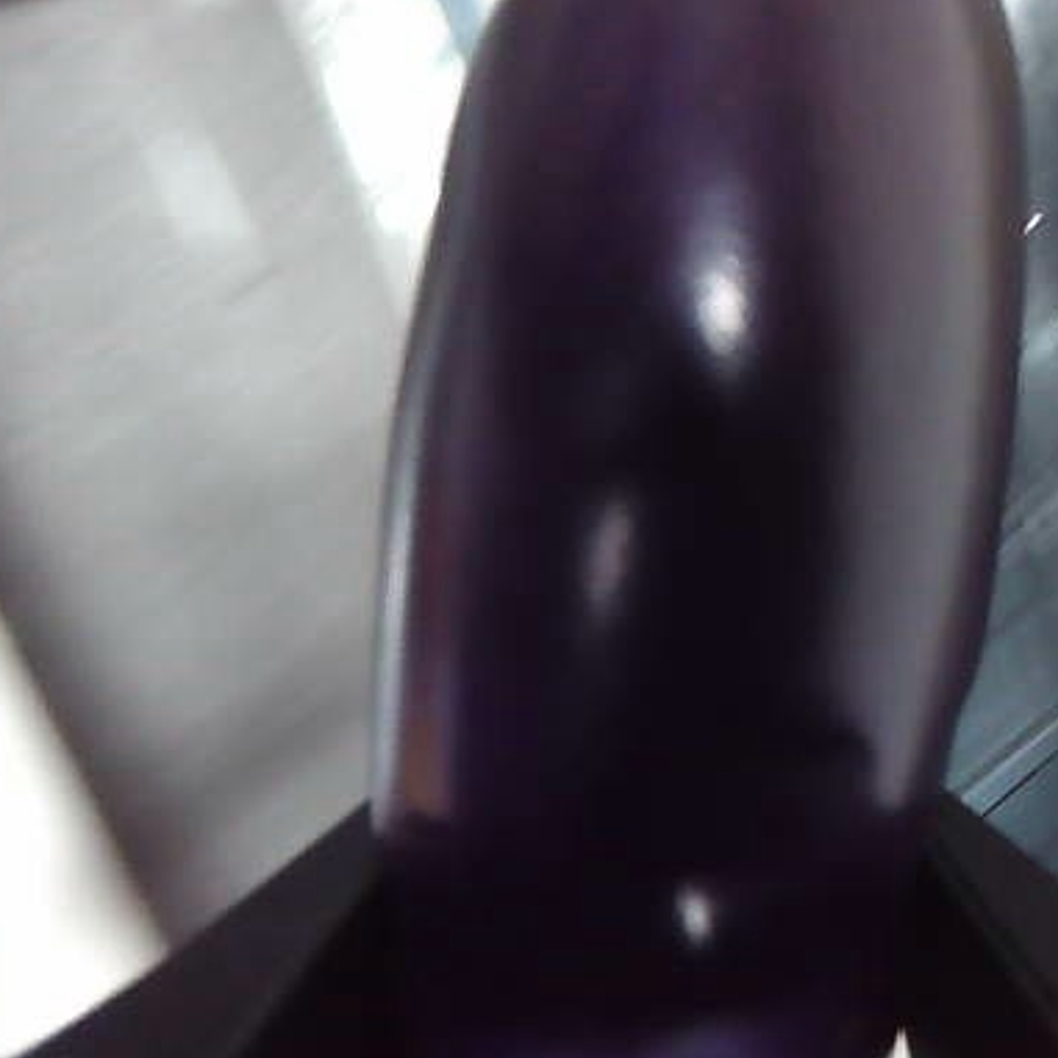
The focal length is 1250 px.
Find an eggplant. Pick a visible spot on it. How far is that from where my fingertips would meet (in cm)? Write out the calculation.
Where the fingertips would meet: pixel (659, 802), depth ≈ 12.3 cm
Eggplant: pixel (712, 379), depth ≈ 7.6 cm
Forward = object depth − fingertip depth = 7.6 − 12.3 = -4.7 cm
Right of the fingertips ≈ 0.3 cm
Down from the fingertips ≈ -3.7 cm
Distance = √(forward² + right² + down²) = √((-4.7)² + 0.3² + (-3.7)²) = 6.0 cm
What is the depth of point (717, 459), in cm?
7.7
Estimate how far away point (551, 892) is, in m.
0.083
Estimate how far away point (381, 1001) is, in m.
0.096
